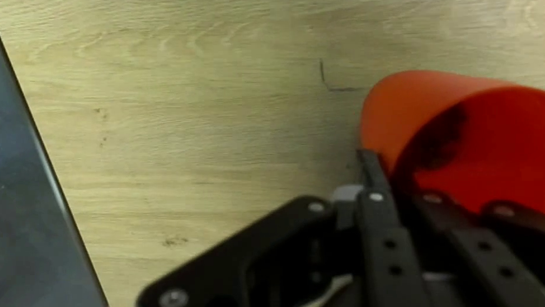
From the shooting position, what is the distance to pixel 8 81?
0.425 m

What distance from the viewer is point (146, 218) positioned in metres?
0.455

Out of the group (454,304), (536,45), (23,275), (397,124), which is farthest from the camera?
(23,275)

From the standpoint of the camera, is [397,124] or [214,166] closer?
[397,124]

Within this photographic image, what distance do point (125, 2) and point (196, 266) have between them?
31.4 cm

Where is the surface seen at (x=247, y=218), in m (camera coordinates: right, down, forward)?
(-0.024, 0.063, 0.423)

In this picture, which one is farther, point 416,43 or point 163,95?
point 163,95

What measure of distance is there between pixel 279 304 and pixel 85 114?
1.172 ft

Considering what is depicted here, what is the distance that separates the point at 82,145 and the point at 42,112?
4.8 centimetres

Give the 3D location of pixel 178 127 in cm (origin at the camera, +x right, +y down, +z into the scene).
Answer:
(-8.5, -2.4, 39.5)

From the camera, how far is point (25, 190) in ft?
1.591

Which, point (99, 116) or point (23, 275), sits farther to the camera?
point (23, 275)

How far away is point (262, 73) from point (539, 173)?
225mm

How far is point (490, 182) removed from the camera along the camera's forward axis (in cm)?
19.6

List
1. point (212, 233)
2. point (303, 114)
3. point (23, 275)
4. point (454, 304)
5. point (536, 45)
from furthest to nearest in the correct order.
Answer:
1. point (23, 275)
2. point (212, 233)
3. point (303, 114)
4. point (536, 45)
5. point (454, 304)

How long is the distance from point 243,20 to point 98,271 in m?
0.343

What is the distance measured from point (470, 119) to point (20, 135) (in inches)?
16.82

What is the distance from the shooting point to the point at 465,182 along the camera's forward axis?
0.677ft

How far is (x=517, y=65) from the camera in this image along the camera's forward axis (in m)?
0.303

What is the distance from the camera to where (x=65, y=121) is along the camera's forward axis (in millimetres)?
423

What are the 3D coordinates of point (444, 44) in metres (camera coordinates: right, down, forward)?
(0.126, -0.080, 0.309)

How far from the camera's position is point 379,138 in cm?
17.4

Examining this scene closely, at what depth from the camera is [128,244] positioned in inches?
18.85
